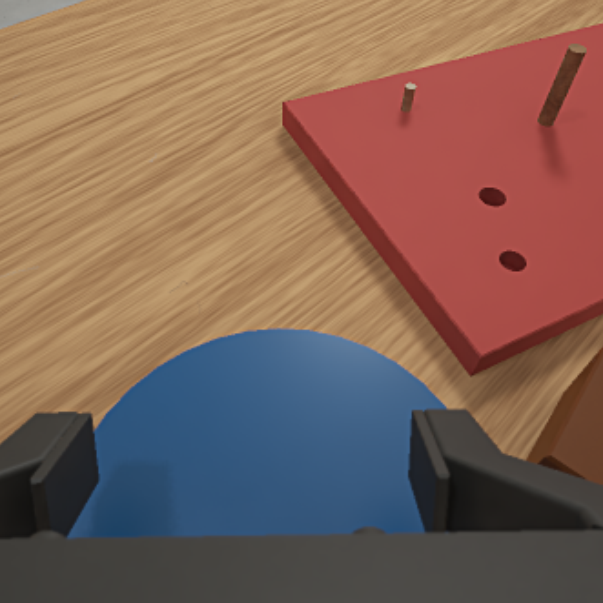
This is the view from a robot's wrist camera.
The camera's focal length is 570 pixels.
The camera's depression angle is 54 deg.
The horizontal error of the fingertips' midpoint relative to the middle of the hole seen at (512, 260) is 10.1 centimetres.
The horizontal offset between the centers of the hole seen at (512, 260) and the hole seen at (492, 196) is 2.9 centimetres.
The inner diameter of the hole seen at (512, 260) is 0.8 centimetres.
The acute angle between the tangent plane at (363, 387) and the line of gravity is 90 deg.
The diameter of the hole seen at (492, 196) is 1.0 centimetres.
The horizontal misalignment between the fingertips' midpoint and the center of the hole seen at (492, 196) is 12.2 centimetres.
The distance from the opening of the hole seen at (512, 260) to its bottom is 0.7 centimetres.
